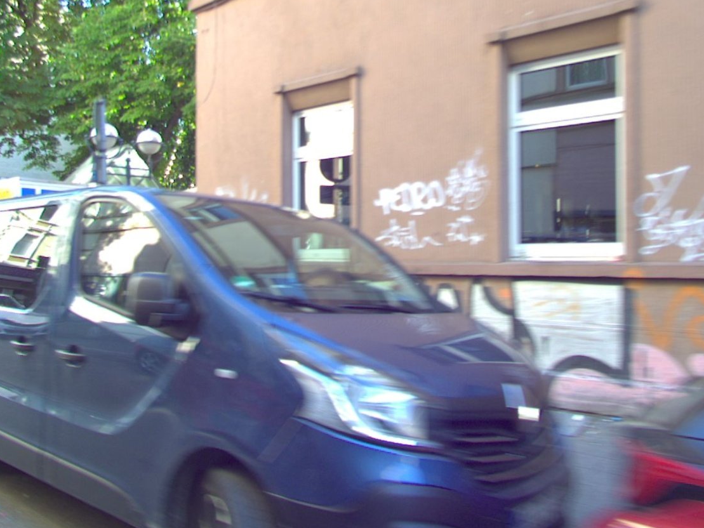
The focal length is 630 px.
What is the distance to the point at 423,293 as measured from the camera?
3.82 meters

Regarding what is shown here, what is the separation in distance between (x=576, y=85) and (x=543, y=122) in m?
1.86

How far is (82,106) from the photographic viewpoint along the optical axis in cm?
1819

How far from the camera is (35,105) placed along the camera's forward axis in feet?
59.9

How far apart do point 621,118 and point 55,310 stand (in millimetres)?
5098

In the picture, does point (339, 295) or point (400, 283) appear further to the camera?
point (400, 283)

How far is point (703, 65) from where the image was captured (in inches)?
206

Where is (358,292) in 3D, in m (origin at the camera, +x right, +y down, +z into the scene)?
(0.03, 0.14, 3.13)

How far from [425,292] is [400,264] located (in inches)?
12.9

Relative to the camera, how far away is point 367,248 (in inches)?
151

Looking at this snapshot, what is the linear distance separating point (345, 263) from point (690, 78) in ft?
11.9

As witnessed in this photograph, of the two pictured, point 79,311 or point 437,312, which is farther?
point 79,311

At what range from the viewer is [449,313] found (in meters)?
3.77

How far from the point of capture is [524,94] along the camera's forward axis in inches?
256

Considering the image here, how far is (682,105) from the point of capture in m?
5.33

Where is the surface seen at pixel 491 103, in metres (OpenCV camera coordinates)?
(1.37, -1.55, 6.33)

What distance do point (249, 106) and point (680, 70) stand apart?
517 cm

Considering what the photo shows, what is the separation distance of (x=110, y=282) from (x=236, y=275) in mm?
1294

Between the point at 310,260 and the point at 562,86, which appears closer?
the point at 310,260

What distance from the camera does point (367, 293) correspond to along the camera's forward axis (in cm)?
324

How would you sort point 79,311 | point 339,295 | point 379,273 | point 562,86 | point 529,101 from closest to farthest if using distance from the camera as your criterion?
point 339,295
point 379,273
point 79,311
point 529,101
point 562,86

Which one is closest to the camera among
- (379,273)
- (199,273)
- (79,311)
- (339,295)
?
(199,273)

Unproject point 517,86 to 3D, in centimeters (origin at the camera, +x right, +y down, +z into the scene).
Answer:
(163, -171, 636)
